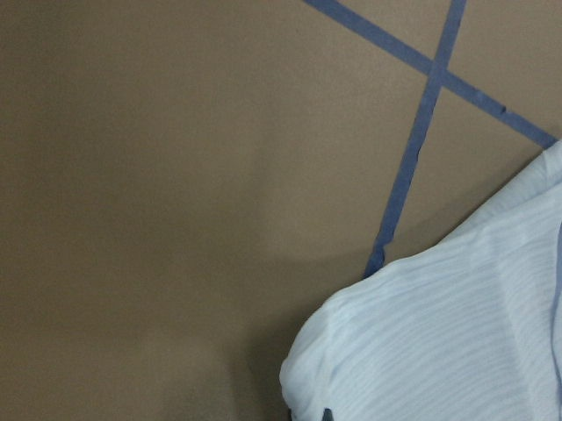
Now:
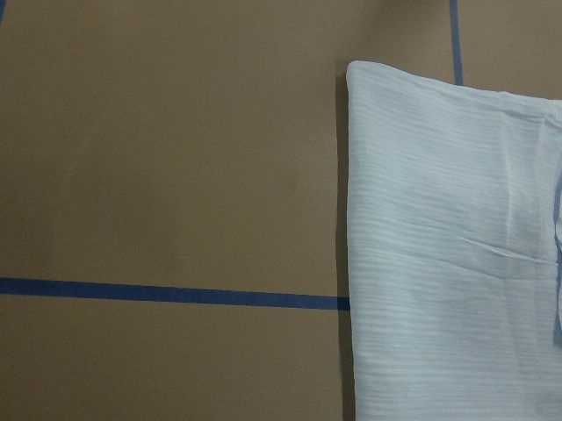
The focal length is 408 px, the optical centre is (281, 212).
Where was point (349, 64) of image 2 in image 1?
out of view
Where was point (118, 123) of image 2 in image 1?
out of view
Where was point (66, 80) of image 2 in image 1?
out of view
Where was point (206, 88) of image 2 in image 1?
out of view
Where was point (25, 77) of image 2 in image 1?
out of view
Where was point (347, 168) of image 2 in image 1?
out of view
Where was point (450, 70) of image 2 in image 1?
out of view
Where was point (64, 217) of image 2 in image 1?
out of view
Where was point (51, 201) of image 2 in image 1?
out of view
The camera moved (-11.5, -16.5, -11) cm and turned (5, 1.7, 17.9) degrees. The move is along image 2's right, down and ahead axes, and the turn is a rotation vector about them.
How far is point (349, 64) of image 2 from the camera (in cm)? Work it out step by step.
In image 1: out of view, so can't triangulate
Depth ≈ 36.4 cm
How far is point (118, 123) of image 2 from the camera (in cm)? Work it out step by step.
In image 1: out of view, so can't triangulate
Depth ≈ 29.1 cm
